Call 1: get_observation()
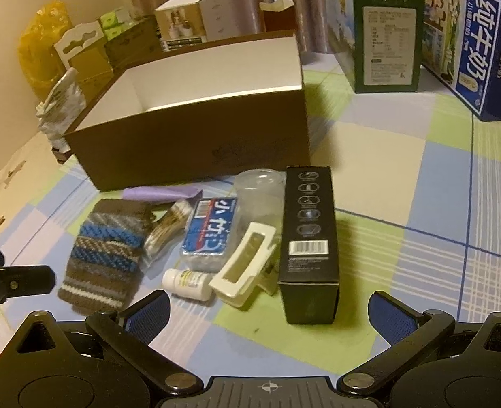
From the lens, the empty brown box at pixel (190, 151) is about 383 millimetres away.
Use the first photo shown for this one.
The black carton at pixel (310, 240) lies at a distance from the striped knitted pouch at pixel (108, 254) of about 223 millimetres.
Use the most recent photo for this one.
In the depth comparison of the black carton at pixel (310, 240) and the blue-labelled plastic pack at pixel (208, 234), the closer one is the black carton.
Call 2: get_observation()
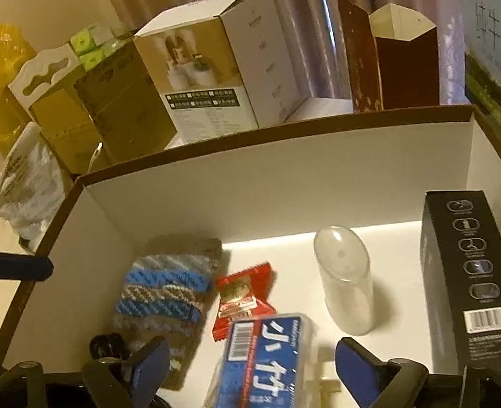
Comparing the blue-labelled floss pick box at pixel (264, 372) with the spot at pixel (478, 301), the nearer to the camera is the spot at pixel (478, 301).
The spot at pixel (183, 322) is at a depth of 274 millimetres.
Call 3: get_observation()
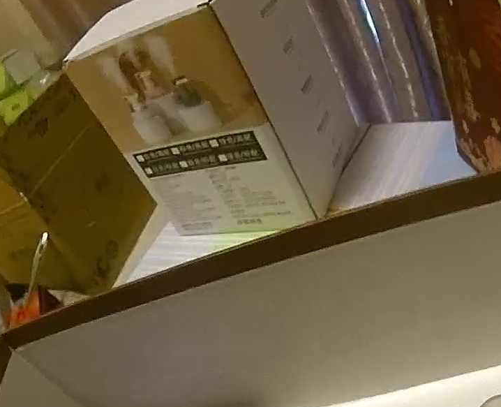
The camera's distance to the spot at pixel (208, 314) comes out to 218 millimetres.
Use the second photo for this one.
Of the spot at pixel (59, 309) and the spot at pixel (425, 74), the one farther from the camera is the spot at pixel (425, 74).
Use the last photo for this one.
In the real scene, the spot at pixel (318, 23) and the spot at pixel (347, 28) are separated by 73 millimetres, point to point.
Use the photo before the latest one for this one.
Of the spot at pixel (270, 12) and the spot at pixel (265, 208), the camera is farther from the spot at pixel (270, 12).
